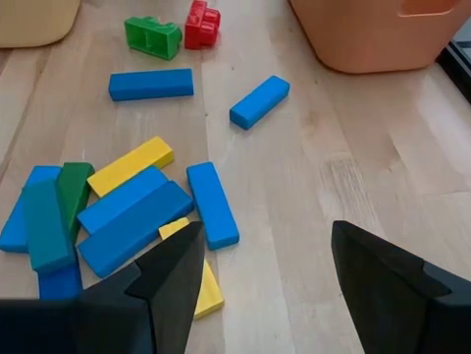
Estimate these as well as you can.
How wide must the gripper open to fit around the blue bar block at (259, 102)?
3 cm

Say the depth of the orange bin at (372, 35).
33 cm

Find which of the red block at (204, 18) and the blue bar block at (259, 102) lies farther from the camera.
the red block

